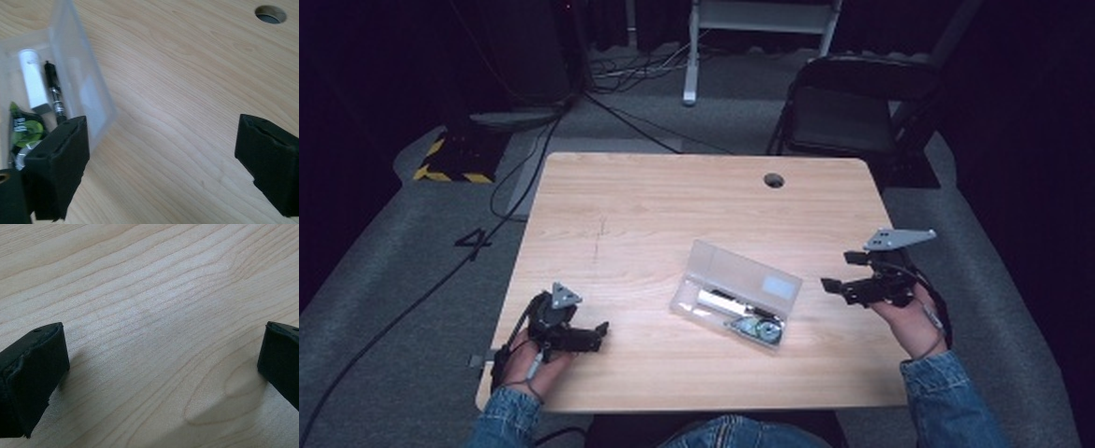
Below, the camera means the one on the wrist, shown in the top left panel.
[request] how about the white tube near x=33, y=82, is it farther than 10cm from the camera
A) Yes B) No
[reply] A
[request] Quick one: the green-labelled roll near x=25, y=131 or the spot at x=194, y=107, which is farther out from the camera?
A) the spot at x=194, y=107 B) the green-labelled roll near x=25, y=131
[reply] A
[request] Work out how far the black pen near x=54, y=90 is from the camera's viewpoint.
A) 12.7cm B) 46.8cm C) 24.3cm D) 90.0cm
[reply] C
[request] Need depth of the spot at x=240, y=156 from the camera.
A) 20.0cm B) 4.4cm C) 9.3cm
[reply] C
[request] Next: the spot at x=7, y=69 or the spot at x=149, y=116, which is closer to the camera?
A) the spot at x=149, y=116 B) the spot at x=7, y=69
[reply] A
